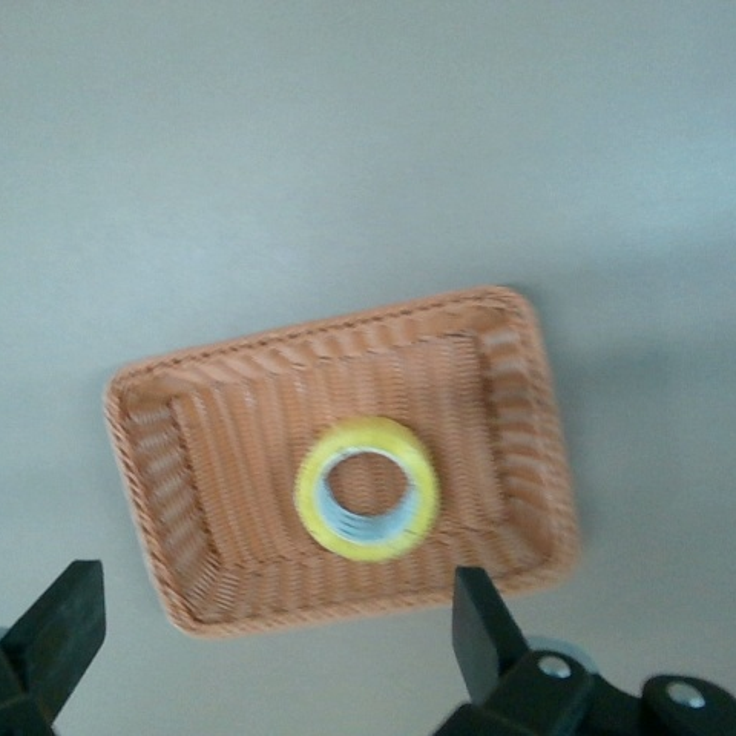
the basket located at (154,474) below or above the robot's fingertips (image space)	Above.
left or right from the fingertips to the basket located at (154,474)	Left.
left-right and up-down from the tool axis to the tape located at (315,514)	0.8 cm to the right and 8.1 cm down.
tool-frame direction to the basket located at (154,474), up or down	Down.
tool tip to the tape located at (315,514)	33.0 cm.
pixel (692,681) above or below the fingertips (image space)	Below.
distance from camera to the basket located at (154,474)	50.9 cm.
